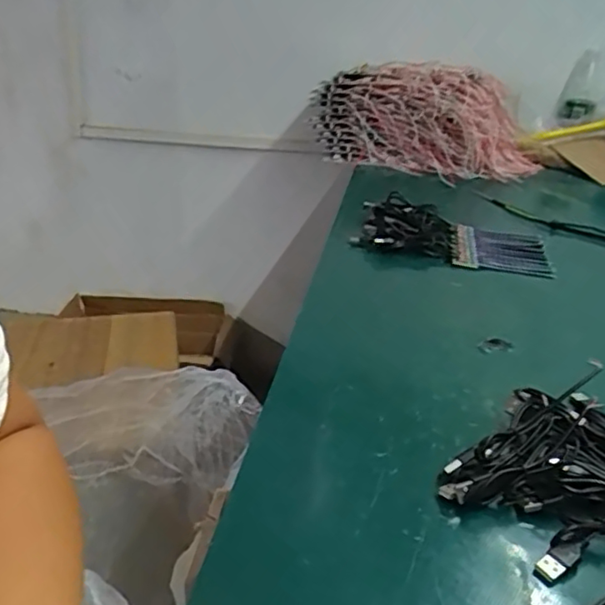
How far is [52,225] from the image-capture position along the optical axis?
1586 mm

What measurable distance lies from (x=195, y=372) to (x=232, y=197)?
1.216 meters

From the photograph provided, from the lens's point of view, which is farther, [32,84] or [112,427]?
[32,84]

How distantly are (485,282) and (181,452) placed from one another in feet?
1.367

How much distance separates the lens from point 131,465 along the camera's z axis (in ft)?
2.182

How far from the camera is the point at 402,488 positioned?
41.0 centimetres

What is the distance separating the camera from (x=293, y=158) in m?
1.659

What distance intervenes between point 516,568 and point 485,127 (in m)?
0.911

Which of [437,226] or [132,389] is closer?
[132,389]

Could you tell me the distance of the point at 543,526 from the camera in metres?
0.389

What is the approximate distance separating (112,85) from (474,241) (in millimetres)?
1027

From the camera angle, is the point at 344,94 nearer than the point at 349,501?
No

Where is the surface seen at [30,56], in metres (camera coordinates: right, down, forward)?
(-0.639, -0.578, 1.443)

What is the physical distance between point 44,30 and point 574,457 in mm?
1472

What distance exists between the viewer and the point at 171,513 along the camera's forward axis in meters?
0.683

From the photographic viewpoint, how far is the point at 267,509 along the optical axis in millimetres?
382

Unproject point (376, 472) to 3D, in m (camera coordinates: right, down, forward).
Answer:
(0.051, 0.117, 0.423)

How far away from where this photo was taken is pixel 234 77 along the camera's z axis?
1.358 meters

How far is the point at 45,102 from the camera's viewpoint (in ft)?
4.883

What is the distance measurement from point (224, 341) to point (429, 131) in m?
0.805

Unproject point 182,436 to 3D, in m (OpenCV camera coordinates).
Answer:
(-0.124, 0.139, 0.640)

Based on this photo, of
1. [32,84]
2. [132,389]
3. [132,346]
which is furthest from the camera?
[32,84]

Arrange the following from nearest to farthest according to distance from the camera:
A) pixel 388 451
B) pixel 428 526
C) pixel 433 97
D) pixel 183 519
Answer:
pixel 428 526 < pixel 388 451 < pixel 183 519 < pixel 433 97
